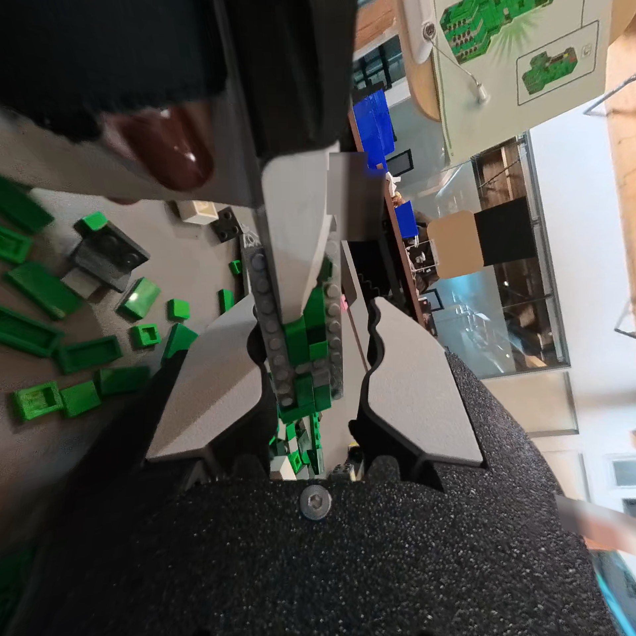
Quick check: how far is pixel column 329, row 266 from pixel column 627, row 620?
A) 673 cm
B) 1207 cm
A) 673 cm
I'd like the distance from the camera to pixel column 516, row 246.
A) 230 cm
B) 75 cm
C) 131 cm
C) 131 cm
What's the z-distance of pixel column 550, row 97 from the camera?
A) 7 cm
B) 3 cm
C) 14 cm
D) 29 cm
D) 29 cm
